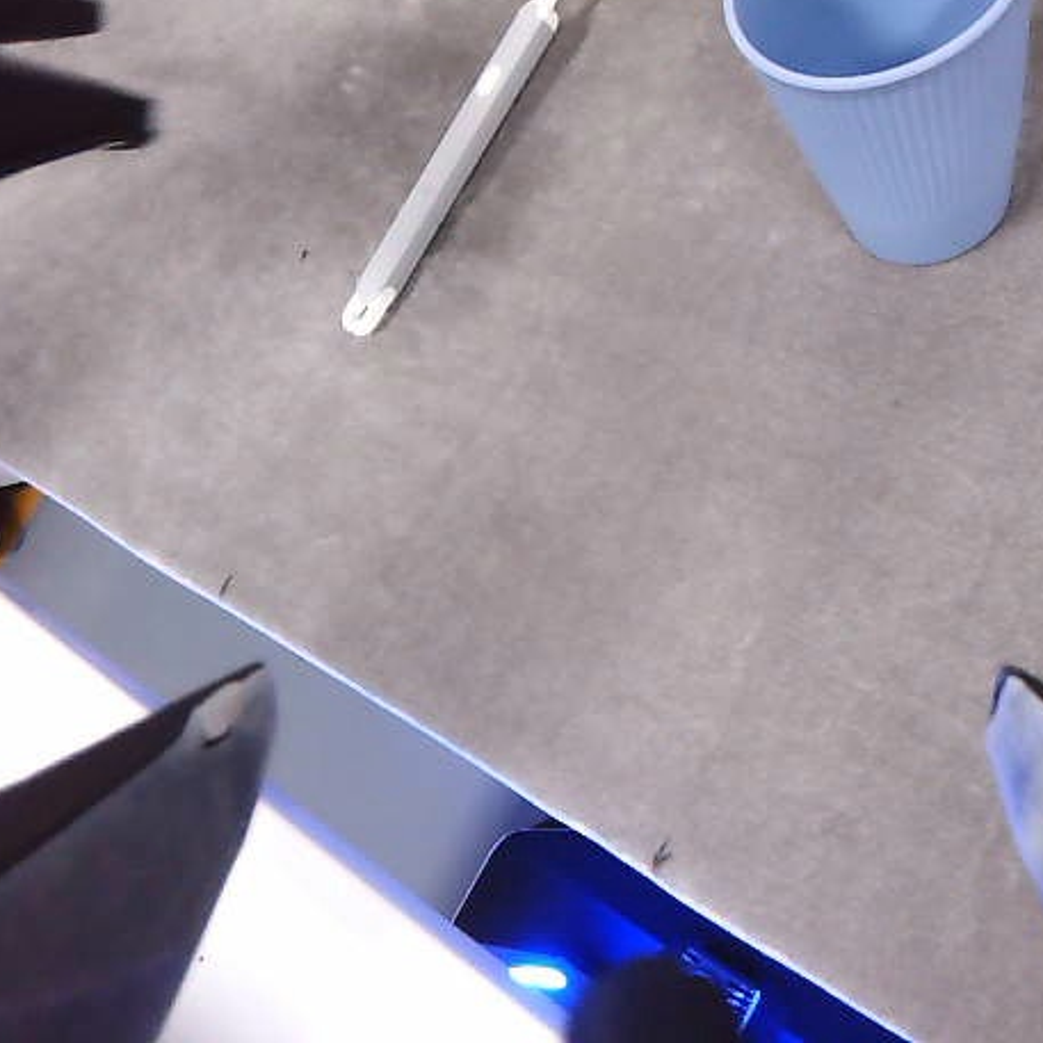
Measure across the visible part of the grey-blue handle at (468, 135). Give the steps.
Real size ≈ 17.0 cm
Endpoints: (351, 332), (547, 5)
Size in the image = √((547 − 351)² + (332 − 5)²) = 381 px
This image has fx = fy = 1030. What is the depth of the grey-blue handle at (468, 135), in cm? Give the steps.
Depth = focal length × real size ÷ size in the image = 1030 × 17.0 ÷ 381 = 46.0 cm
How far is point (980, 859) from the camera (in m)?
0.288
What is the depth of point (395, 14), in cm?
51.9
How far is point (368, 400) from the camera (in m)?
0.436
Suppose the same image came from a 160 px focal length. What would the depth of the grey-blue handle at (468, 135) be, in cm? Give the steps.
Depth = focal length × real size ÷ size in the image = 160 × 17.0 ÷ 381 = 7.1 cm
